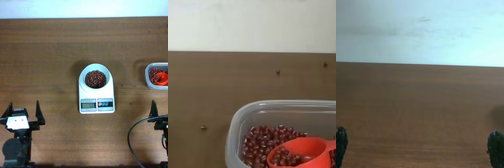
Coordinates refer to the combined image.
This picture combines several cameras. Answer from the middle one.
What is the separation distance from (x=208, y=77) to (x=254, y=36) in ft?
0.49

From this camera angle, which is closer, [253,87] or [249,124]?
[249,124]

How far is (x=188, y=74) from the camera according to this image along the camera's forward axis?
53.3cm

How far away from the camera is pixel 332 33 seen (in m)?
0.60

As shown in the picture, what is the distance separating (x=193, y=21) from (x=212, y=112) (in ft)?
0.82

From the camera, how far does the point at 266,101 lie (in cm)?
31.5

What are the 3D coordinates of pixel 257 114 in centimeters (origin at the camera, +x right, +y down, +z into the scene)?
(0.7, 3.3, 31.2)

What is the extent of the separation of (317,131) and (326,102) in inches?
1.41

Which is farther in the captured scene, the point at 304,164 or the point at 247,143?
the point at 247,143

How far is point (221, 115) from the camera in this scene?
41.8cm

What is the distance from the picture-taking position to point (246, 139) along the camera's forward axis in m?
0.30

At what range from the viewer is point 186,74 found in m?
0.53

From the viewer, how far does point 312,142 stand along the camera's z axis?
27.8 cm

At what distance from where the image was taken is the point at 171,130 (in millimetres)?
388

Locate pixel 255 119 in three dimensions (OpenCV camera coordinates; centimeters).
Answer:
(0.4, 3.9, 31.2)

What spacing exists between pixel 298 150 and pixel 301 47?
373 millimetres

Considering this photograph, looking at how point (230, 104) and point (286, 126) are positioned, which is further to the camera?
point (230, 104)
